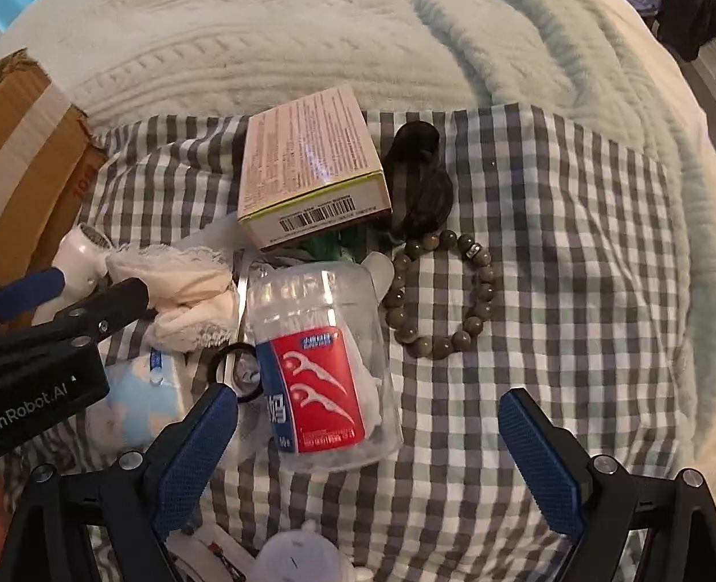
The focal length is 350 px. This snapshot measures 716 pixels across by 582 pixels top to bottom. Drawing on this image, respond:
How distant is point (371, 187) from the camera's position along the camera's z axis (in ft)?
0.575

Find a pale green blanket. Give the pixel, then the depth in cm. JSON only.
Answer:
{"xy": [370, 8], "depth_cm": 26.6}

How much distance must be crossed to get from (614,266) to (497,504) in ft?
0.564

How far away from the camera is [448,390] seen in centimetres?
20.0

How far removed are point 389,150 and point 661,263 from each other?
227 mm

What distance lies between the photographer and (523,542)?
16.7 centimetres

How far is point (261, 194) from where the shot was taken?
0.581 feet

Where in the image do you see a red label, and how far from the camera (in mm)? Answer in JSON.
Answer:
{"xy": [319, 365], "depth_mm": 153}

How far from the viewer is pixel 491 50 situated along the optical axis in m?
0.240

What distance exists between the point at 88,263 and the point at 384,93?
256mm

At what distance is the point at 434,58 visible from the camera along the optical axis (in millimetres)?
243

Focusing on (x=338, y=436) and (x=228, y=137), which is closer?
(x=338, y=436)

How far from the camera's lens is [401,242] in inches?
8.71

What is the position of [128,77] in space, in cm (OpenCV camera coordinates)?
(-22.7, -20.7, 24.4)

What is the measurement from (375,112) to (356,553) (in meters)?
0.292

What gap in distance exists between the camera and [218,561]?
0.546ft

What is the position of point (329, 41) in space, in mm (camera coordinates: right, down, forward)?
(-27, -214, 249)

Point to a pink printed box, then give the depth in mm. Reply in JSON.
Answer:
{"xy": [307, 170], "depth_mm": 178}

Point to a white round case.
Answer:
[301,565]

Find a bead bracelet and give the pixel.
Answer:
(445, 295)

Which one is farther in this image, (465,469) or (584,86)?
(584,86)
